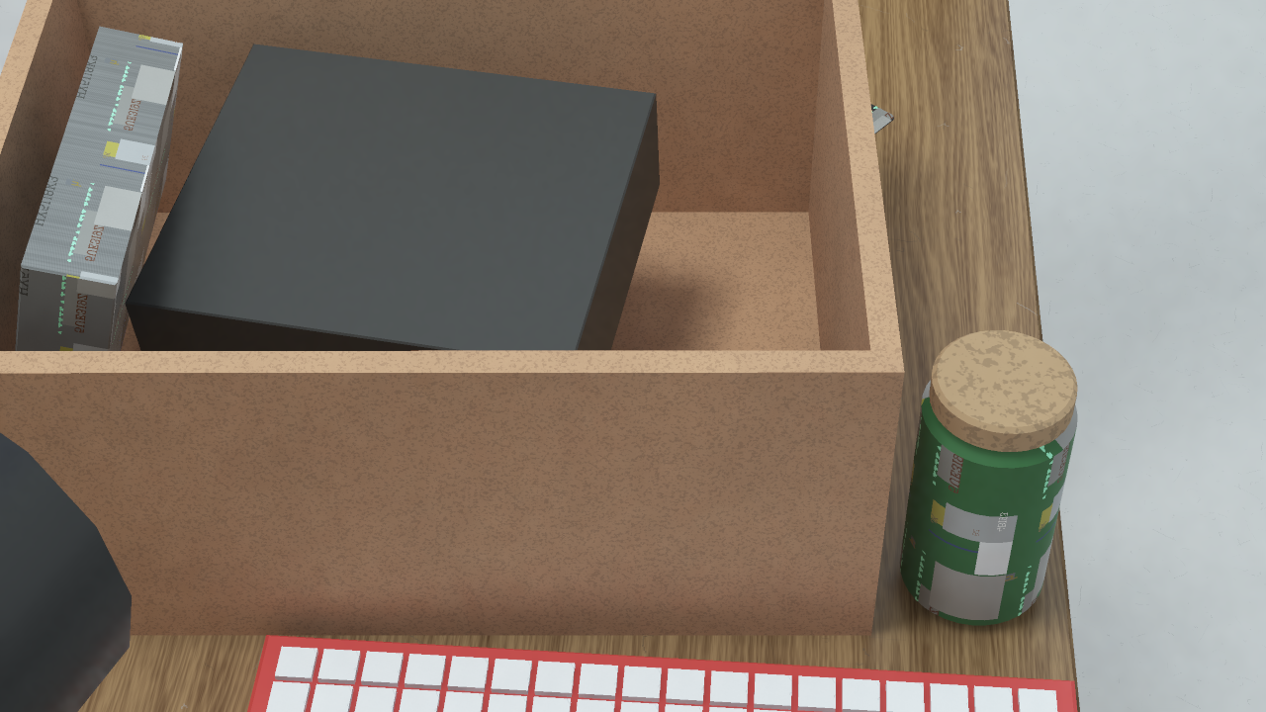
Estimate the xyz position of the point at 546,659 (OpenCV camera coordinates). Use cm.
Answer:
(-3.8, 13.4, 91.8)

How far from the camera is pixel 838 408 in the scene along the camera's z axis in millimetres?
839

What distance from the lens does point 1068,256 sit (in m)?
2.388

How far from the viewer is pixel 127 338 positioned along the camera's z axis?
3.534 ft

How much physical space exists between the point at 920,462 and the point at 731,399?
0.111 m

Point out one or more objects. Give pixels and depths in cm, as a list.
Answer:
- jar [988,476]: 87.0 cm

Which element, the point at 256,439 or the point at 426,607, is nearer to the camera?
the point at 256,439

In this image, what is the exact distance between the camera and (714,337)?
1.076 m

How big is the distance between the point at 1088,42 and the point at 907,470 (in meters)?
1.782

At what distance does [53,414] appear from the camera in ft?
2.765

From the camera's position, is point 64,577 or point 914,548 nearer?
point 64,577

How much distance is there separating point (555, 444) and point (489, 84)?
0.221 metres

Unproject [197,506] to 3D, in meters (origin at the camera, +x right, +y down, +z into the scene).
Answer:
(-0.185, 0.064, 0.883)

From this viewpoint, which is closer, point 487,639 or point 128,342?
point 487,639

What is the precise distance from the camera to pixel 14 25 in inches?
106.74

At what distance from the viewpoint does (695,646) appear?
94.0 cm

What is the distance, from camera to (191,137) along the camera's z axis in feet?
3.641

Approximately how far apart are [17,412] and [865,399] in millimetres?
342
